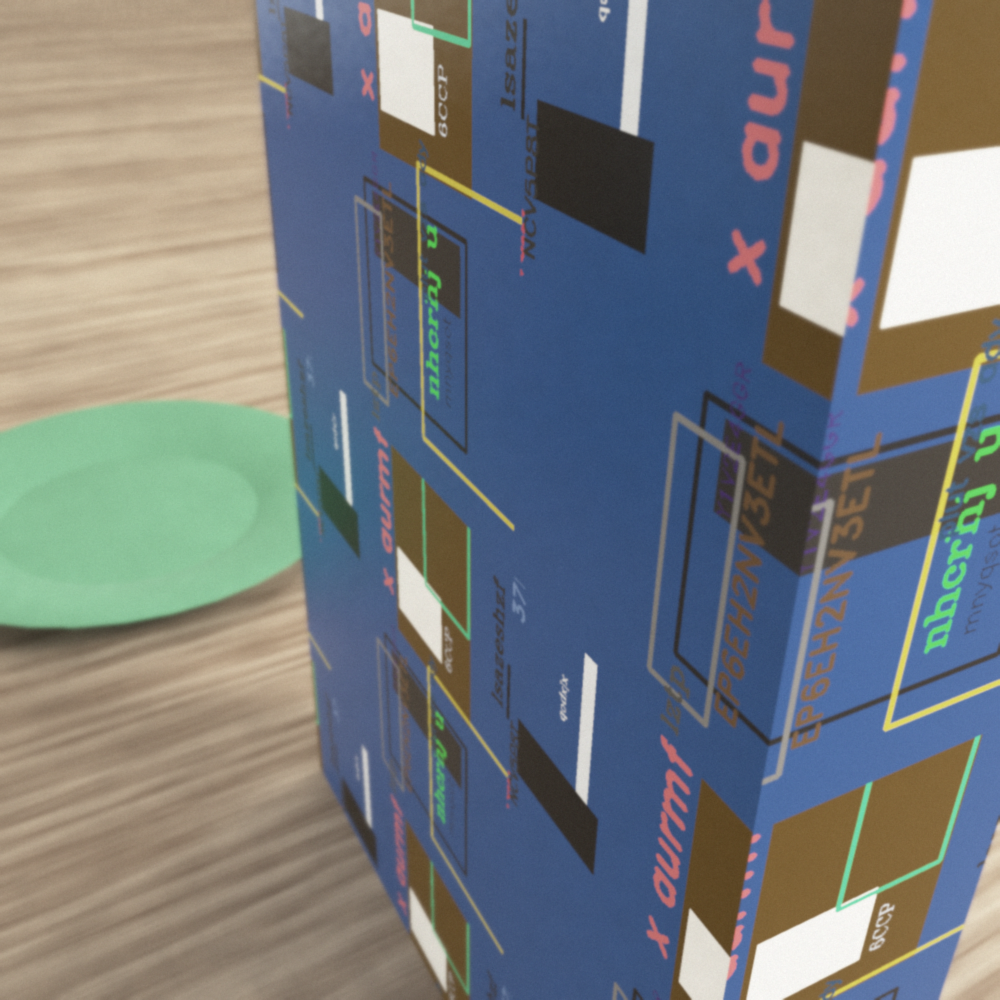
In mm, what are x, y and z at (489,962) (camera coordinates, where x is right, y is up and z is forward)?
(-2, -105, 252)

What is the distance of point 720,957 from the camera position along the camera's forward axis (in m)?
0.157

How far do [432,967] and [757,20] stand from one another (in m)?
0.258

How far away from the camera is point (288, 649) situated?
0.423m

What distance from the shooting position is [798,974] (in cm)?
16.7

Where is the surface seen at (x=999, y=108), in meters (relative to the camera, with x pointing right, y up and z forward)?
(0.047, 0.037, 0.104)

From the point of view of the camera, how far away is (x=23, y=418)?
58.8cm

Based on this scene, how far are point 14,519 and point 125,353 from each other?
0.197m

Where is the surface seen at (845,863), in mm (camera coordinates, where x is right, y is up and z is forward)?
(49, -51, 158)

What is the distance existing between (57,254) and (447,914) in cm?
69.3

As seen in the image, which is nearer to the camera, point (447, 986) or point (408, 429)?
point (408, 429)

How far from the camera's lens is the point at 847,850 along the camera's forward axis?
0.156 meters

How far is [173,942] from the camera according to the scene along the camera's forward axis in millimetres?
309

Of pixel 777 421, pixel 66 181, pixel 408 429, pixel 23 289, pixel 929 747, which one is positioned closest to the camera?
pixel 777 421

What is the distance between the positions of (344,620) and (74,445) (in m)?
0.301

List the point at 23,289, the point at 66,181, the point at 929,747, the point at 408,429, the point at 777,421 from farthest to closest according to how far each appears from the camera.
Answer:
the point at 66,181 → the point at 23,289 → the point at 408,429 → the point at 929,747 → the point at 777,421

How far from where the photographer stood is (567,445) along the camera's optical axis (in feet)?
0.538

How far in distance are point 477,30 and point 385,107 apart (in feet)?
0.131

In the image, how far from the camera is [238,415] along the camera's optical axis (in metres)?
0.565

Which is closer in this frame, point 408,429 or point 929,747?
point 929,747

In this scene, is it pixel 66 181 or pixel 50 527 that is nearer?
pixel 50 527

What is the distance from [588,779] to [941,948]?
67mm

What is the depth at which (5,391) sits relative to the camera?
61.7 centimetres
